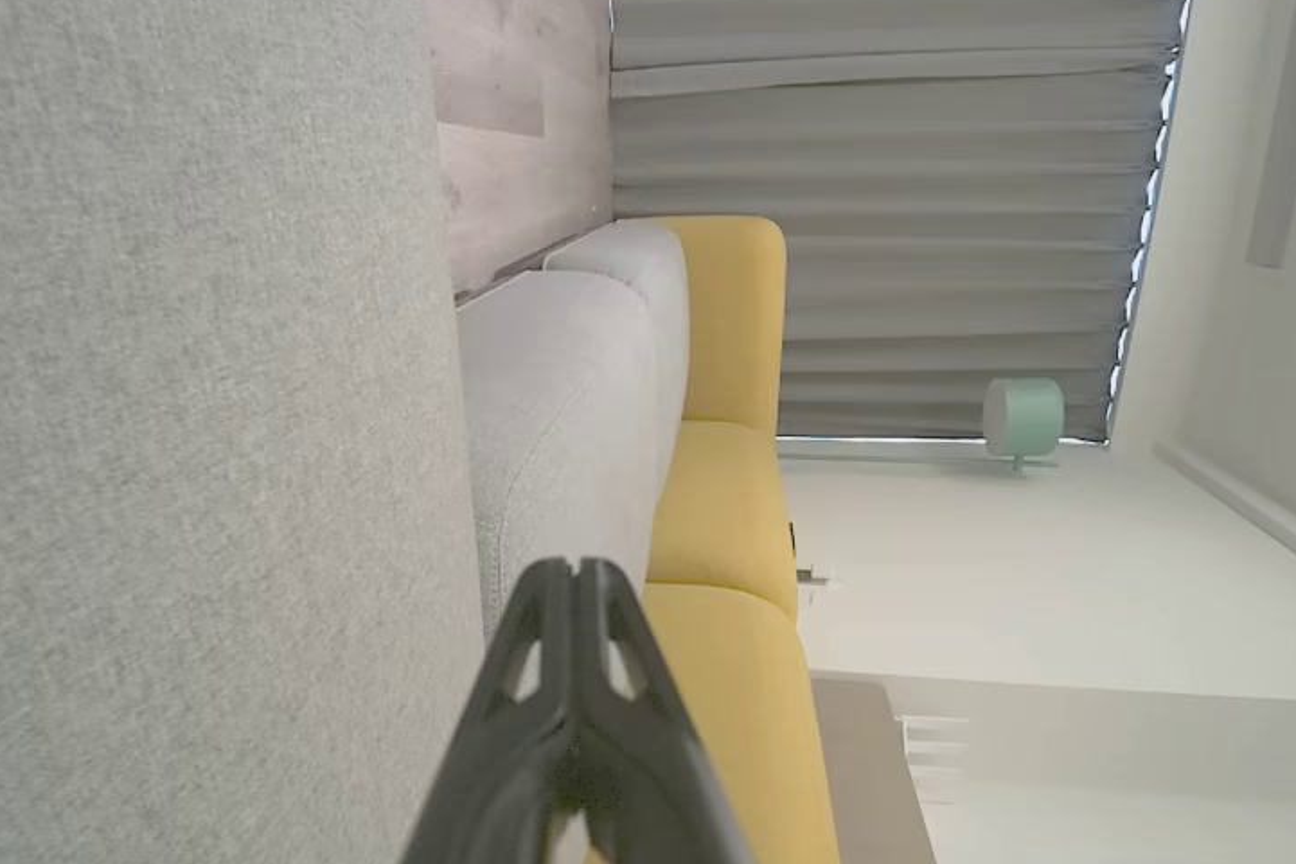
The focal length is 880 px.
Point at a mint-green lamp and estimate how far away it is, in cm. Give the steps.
Position in the image: (1021, 417)
Endpoints: (1022, 378), (1022, 467)
Size in the image = 467 - 378 = 89 px
Physical size ~ 32.4 cm
Distance = focal length * physical size / size in the image = 880 * 32.4 / 89 = 320.4 cm
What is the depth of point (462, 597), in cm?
37.7
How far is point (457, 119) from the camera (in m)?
1.52
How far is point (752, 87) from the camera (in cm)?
325.5
